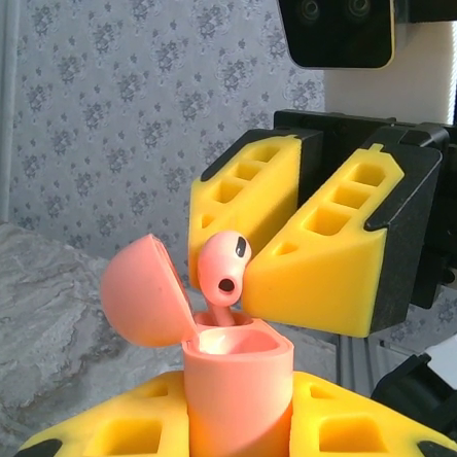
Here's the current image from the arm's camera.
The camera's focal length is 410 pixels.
- What is the longest measurement of the seated orange-red earbud located at (224, 256)?
- Roughly 2.3 cm.
- How far should the jaws open to grab the seated orange-red earbud located at (224, 256)?
- Roughly 1.2 cm.
- What distance is there between the orange-pink charging case located at (239, 365) and the seated orange-red earbud located at (224, 256)?
- Roughly 4.0 cm.
- Which is at less depth: the seated orange-red earbud located at (224, 256) or the orange-pink charging case located at (239, 365)?
- The orange-pink charging case.
- What's the distance to the lid located at (147, 309) from the camera position?
- Roughly 6.9 cm.
